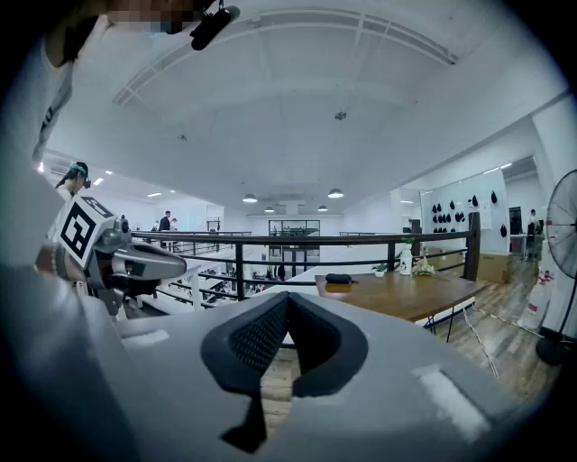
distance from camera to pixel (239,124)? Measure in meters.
about 2.11 metres
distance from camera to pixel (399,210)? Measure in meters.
about 3.16 metres
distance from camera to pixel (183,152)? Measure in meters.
about 2.43 metres
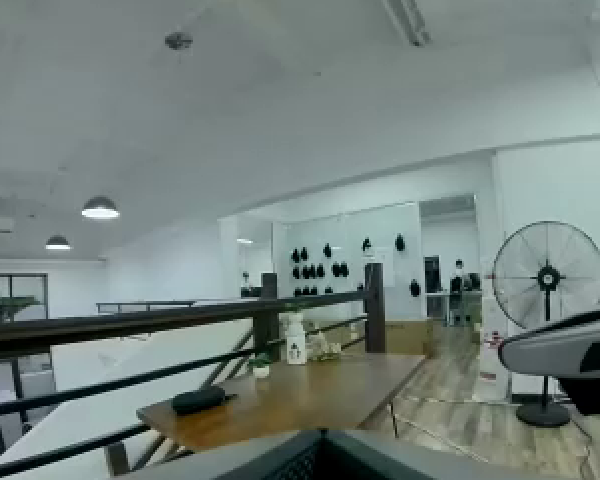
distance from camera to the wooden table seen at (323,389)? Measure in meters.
about 0.87 metres
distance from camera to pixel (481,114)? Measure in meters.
about 2.27 metres
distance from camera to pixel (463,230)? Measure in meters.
about 4.25 metres
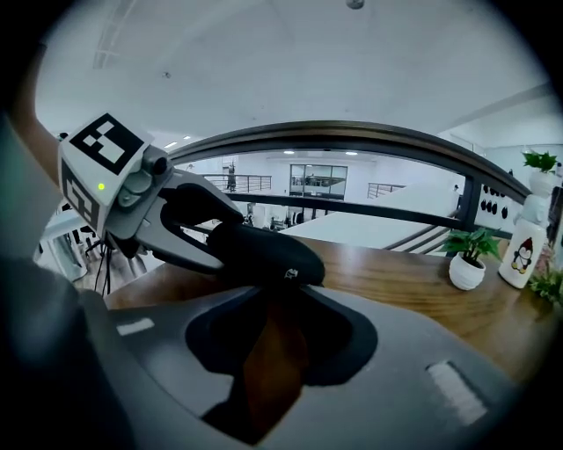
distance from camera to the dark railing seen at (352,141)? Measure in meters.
about 0.29 metres
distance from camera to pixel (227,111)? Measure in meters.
about 2.78 metres
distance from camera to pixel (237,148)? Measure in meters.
about 0.41 metres
